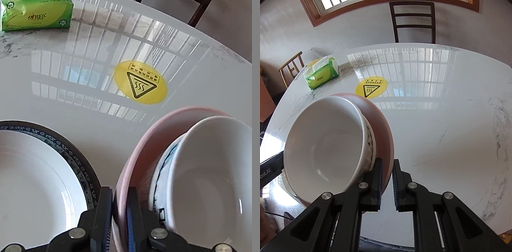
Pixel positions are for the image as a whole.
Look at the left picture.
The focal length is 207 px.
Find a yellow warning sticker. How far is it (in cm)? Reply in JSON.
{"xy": [140, 83], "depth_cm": 34.6}
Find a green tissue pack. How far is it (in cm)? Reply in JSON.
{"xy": [37, 16], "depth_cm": 30.1}
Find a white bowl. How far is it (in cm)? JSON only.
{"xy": [228, 184], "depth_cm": 15.5}
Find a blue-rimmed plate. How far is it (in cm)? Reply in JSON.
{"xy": [69, 147], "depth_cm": 22.3}
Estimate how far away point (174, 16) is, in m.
1.02
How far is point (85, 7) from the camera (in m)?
0.42
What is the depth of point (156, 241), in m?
0.07
